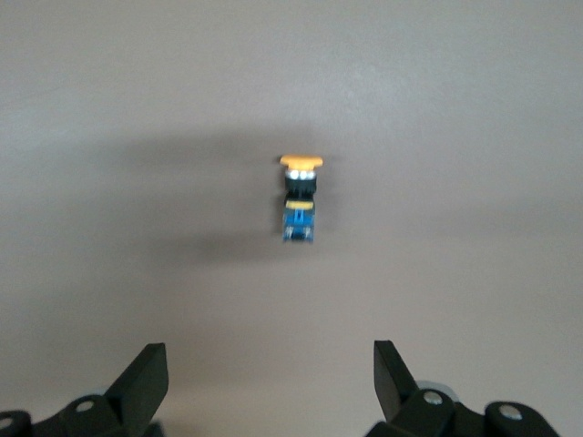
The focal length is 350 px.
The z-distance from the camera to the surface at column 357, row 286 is 37.3 cm.
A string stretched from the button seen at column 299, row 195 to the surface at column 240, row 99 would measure 10.3 cm.
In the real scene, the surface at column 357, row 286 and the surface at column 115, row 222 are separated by 25.6 cm, point to point.
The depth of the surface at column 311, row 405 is 41.3 cm.
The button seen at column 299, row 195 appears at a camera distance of 31.9 cm.
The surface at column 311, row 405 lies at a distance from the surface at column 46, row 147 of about 39.3 cm.
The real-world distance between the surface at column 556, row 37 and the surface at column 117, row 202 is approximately 43.4 cm.
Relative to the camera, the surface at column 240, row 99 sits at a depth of 32.2 cm.
